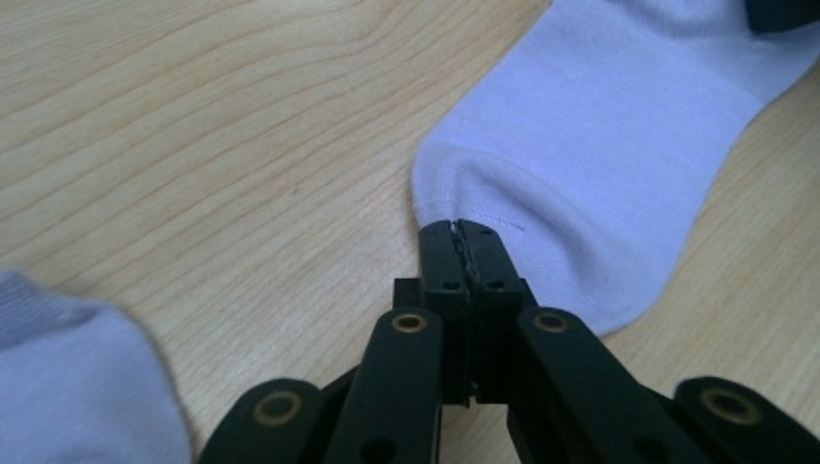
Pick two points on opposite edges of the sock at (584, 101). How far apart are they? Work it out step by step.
Actual size: about 7.9 cm
Edge pixels: (511, 53), (708, 183)
Apparent size = sqrt((708 - 511)^2 + (183 - 53)^2) = 236 px
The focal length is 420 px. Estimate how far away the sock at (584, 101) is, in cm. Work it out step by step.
Depth = focal length * actual size / apparent size = 420 * 7.9 / 236 = 14.1 cm
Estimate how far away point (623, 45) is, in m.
0.147
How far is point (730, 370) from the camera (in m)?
0.118
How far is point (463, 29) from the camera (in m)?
0.152
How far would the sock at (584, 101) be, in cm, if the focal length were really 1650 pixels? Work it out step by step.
Depth = focal length * actual size / apparent size = 1650 * 7.9 / 236 = 55.2 cm
